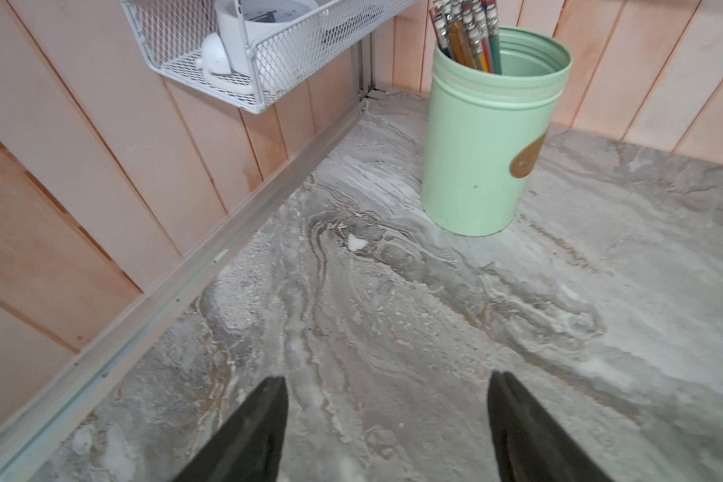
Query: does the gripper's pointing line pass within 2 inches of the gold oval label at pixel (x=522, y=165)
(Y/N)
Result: N
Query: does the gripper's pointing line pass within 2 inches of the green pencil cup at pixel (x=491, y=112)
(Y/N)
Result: N
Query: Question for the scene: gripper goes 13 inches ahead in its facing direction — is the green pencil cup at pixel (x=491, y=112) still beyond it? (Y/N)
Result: N
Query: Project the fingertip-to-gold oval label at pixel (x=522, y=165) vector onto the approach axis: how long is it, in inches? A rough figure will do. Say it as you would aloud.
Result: Eight inches
